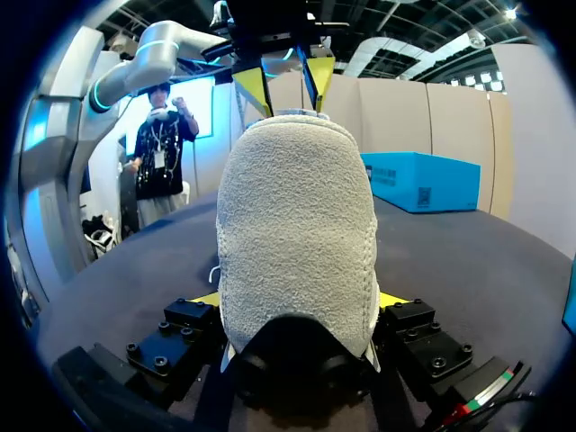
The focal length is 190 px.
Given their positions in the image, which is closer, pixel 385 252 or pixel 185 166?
pixel 385 252

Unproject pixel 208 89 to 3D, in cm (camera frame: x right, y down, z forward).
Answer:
(-90.0, -128.6, 135.3)

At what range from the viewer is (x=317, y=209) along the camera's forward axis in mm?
67

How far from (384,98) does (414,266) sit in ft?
6.92

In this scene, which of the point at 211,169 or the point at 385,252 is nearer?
the point at 385,252

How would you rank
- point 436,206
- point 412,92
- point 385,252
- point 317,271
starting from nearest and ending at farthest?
1. point 317,271
2. point 385,252
3. point 436,206
4. point 412,92

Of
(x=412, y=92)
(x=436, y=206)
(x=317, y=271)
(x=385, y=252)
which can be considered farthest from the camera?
(x=412, y=92)

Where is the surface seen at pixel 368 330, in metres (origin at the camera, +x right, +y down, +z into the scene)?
(0.026, 0.042, 0.060)

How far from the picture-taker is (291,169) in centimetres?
6.7

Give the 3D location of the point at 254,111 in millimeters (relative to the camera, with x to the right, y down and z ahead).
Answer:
(-482, -1145, 1688)

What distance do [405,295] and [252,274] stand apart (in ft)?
0.49

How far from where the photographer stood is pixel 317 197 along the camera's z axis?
0.221ft

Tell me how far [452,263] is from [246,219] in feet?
0.81

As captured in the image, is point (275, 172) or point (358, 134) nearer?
point (275, 172)

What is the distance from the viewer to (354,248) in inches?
2.67

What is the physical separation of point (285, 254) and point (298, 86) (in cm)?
206.3

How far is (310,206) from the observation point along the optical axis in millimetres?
67

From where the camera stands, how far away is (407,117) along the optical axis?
1.58 metres

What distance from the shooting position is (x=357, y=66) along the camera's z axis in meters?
3.16

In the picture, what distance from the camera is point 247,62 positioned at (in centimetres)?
9.7

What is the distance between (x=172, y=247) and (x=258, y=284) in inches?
10.76

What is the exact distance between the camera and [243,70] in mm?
97

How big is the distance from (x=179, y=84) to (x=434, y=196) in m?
2.20
